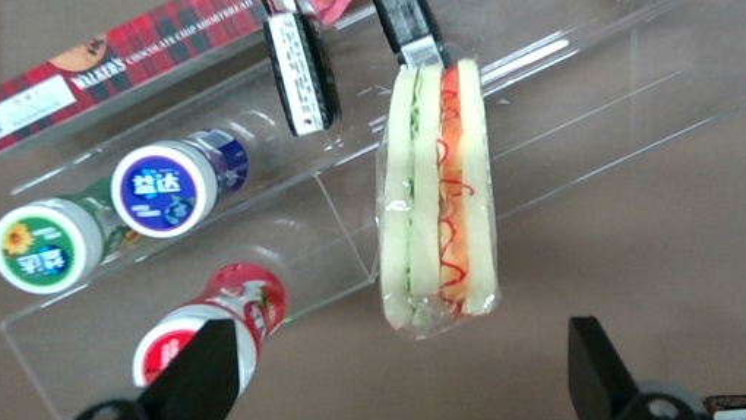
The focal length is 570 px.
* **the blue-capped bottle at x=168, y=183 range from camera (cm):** 31.8
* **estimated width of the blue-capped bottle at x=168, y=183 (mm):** 50
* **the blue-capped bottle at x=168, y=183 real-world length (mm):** 87
